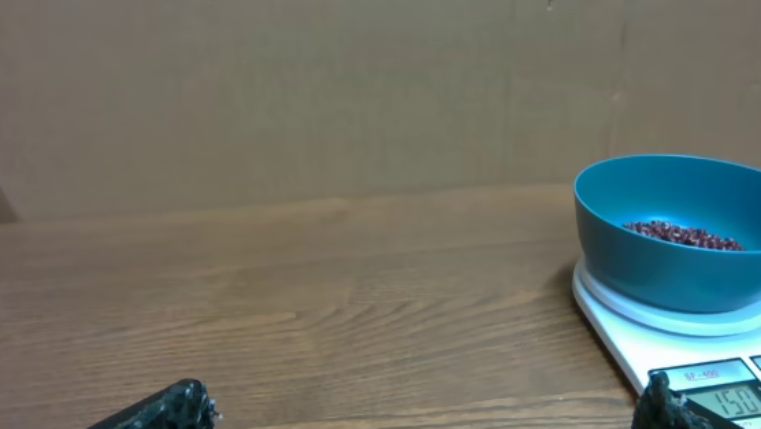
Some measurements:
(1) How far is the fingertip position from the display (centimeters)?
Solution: 26.3 centimeters
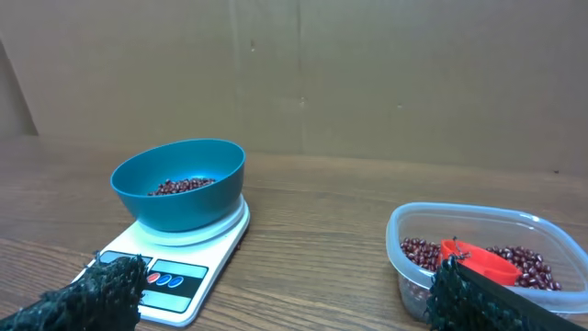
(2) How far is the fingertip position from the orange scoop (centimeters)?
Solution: 27.0 centimeters
